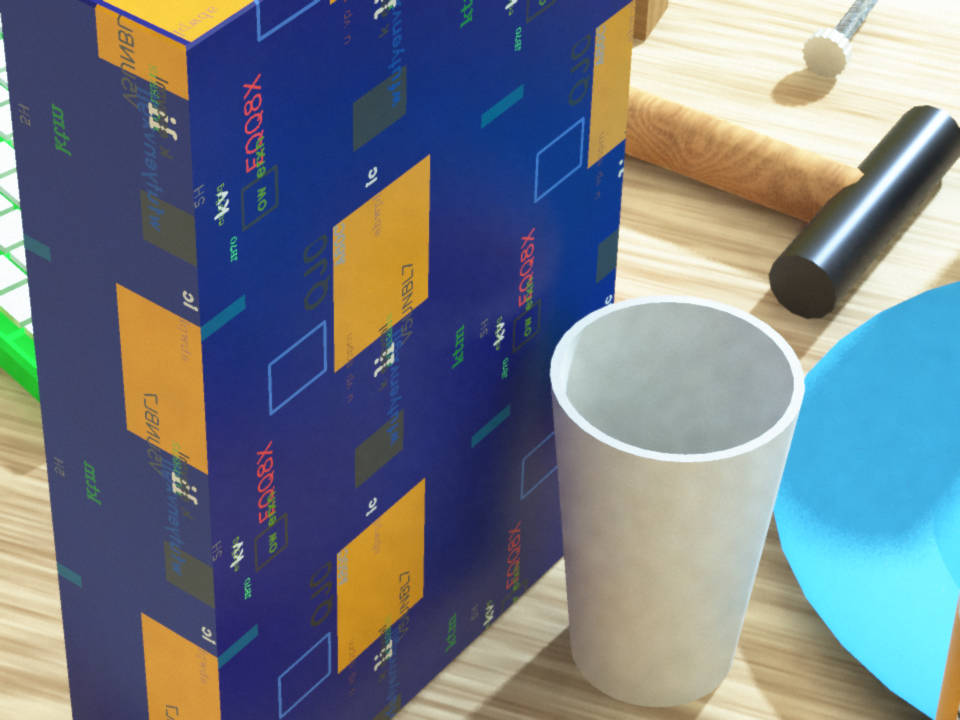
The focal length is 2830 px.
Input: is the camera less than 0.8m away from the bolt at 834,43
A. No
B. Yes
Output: A
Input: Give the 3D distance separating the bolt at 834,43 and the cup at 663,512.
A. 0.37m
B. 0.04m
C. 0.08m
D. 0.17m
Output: A
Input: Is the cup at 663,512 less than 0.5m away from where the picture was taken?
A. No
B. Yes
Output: A
